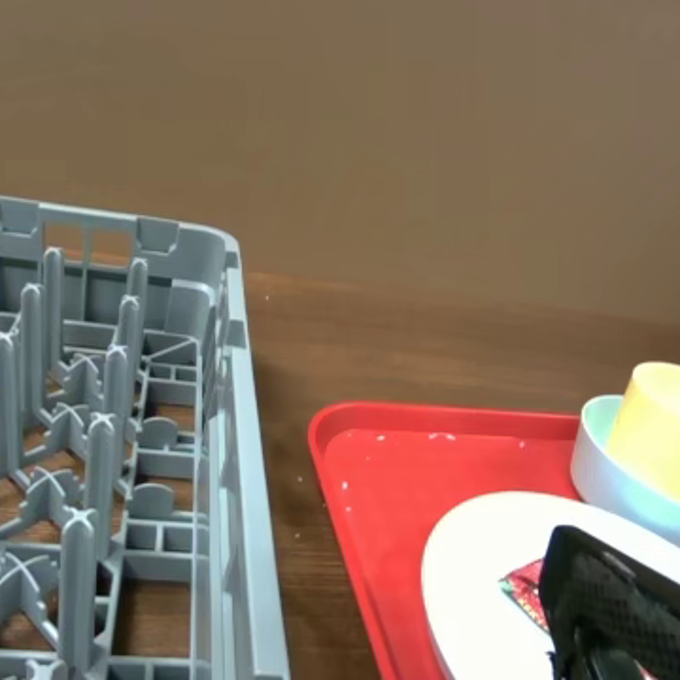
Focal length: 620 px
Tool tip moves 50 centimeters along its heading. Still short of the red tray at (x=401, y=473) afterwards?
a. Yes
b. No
b
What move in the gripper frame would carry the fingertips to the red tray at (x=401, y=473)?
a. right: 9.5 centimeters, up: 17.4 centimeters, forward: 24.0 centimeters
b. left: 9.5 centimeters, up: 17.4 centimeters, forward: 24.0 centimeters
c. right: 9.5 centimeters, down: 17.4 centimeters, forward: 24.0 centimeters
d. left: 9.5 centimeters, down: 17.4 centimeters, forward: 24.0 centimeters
c
